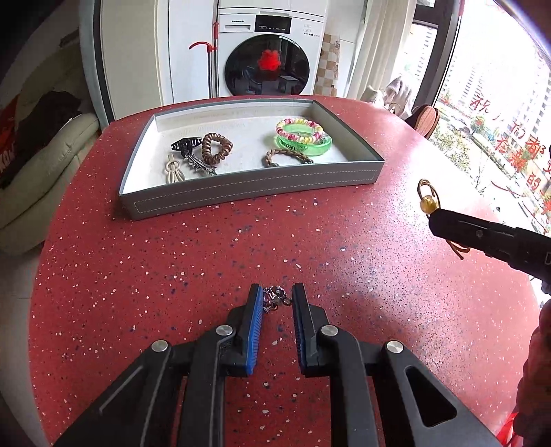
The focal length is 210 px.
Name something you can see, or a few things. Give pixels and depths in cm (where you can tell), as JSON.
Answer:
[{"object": "gold cord ornament", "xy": [428, 199]}, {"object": "white washing machine", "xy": [271, 55], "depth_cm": 86.9}, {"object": "grey tray", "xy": [255, 191], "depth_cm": 20.5}, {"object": "red-handled mop", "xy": [211, 51]}, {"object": "brown spiral tie", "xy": [216, 147]}, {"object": "chair", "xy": [425, 120], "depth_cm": 63.3}]

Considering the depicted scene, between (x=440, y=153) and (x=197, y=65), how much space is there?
3.979 feet

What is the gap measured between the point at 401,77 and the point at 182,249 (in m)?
1.063

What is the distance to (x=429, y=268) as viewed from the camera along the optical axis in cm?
18.1

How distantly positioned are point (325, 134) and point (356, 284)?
0.714 feet

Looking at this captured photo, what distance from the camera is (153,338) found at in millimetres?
123

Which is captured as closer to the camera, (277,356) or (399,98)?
(277,356)

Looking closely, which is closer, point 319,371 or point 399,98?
point 319,371

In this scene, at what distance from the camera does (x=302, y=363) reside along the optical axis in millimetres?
68

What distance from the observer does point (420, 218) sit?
225 millimetres

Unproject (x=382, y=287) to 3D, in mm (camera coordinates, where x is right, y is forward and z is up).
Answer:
(91, 165, -46)

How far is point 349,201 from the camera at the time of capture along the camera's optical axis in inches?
8.84

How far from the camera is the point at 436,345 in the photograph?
0.132m

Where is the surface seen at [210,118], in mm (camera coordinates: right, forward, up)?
(-114, 309, 199)

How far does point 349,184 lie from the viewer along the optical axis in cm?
23.8

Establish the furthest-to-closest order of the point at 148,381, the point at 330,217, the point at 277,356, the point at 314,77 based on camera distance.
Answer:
the point at 314,77
the point at 330,217
the point at 277,356
the point at 148,381

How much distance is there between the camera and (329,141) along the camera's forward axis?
0.268 m

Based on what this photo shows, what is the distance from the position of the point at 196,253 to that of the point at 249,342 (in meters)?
0.114
